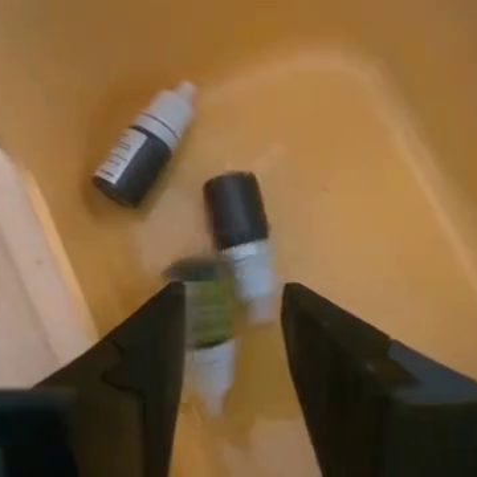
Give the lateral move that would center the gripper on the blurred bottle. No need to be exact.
6 mm to the left
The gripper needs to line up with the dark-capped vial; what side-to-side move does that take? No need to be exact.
5 mm to the right
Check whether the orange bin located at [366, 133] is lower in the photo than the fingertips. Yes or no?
No
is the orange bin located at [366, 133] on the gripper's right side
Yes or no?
Yes
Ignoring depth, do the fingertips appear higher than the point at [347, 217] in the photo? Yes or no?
No
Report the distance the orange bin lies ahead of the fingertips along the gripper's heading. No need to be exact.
68 mm
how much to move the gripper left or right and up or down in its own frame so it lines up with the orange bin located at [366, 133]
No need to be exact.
54 mm to the right and 36 mm up
